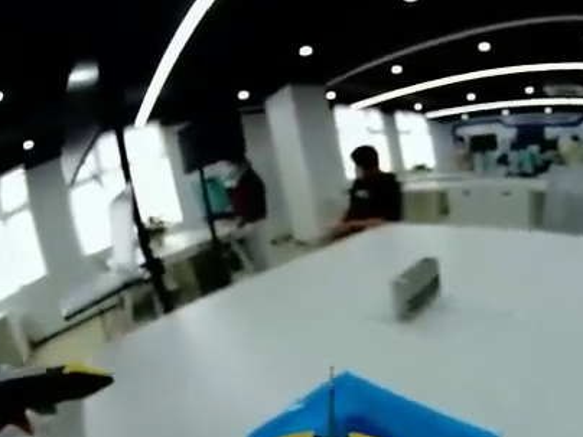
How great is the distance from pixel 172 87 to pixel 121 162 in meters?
3.20

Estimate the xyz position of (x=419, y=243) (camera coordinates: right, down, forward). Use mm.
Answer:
(388, 66, 874)

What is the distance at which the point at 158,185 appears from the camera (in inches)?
156.20

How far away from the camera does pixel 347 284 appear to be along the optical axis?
0.66 m

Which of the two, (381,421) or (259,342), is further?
(259,342)

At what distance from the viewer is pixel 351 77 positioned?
4.17m

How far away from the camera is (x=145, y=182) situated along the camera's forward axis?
3.86 m

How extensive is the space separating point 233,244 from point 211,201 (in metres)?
0.56

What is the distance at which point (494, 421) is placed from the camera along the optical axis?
0.19m

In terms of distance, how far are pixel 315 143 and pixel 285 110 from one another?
2.044ft

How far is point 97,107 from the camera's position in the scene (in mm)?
608

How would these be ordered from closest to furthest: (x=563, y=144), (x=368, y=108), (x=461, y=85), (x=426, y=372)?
1. (x=426, y=372)
2. (x=563, y=144)
3. (x=461, y=85)
4. (x=368, y=108)

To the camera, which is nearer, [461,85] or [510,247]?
[510,247]

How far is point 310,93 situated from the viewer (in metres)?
3.98

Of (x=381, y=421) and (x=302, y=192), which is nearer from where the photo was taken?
(x=381, y=421)

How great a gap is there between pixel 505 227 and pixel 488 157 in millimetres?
2970

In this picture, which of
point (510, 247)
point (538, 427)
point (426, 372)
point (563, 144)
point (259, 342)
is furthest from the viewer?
point (563, 144)

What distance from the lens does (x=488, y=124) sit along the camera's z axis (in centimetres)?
456.4

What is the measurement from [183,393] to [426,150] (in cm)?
612.0

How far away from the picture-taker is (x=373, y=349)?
0.38m

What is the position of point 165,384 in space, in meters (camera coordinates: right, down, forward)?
(-0.208, 0.247, 0.400)

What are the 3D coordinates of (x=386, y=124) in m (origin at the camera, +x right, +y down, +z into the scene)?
(1.798, -1.935, 5.695)

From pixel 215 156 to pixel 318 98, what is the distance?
264.2 centimetres
